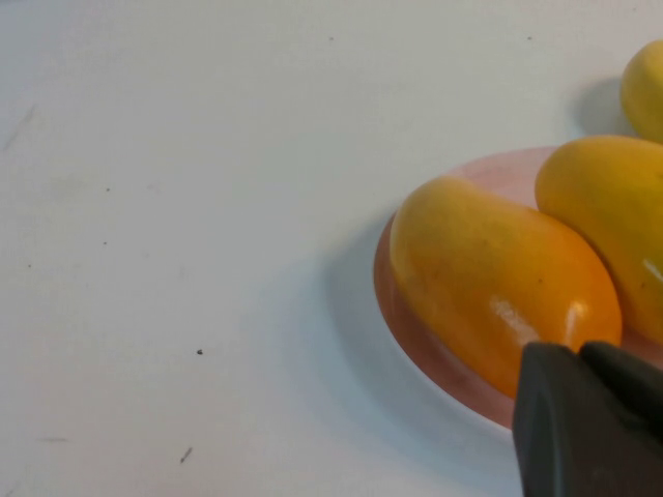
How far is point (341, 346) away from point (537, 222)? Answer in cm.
Best guess: 9.9 cm.
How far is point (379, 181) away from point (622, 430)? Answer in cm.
Best guess: 29.0 cm.
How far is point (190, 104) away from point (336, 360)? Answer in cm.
Best guess: 26.9 cm.
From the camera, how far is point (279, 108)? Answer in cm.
I'd say 44.2 cm.
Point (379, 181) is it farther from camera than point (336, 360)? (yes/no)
Yes
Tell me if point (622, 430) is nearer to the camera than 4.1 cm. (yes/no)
No
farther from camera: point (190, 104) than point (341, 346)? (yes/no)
Yes
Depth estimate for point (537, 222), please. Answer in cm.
Close to 23.8 cm.
